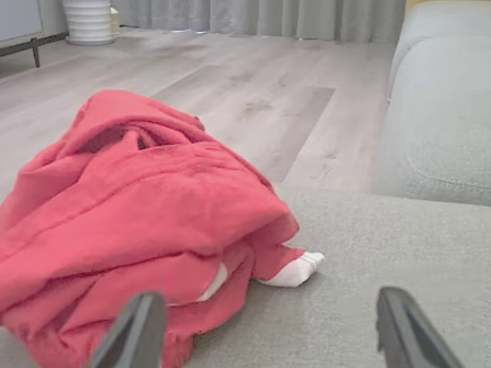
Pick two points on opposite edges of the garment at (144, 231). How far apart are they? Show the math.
Actual size ≈ 15.6 cm
Opposite edges: (34, 359), (220, 144)
Apparent size = √((220 - 34)² + (359 - 144)²) = 284 px
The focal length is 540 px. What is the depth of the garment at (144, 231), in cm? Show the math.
Depth = focal length × actual size / apparent size = 540 × 15.6 / 284 = 29.7 cm
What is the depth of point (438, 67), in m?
1.10
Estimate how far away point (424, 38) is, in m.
1.60
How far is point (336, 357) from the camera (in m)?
0.29
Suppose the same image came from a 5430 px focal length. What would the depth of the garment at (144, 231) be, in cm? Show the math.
Depth = focal length × actual size / apparent size = 5430 × 15.6 / 284 = 298.3 cm
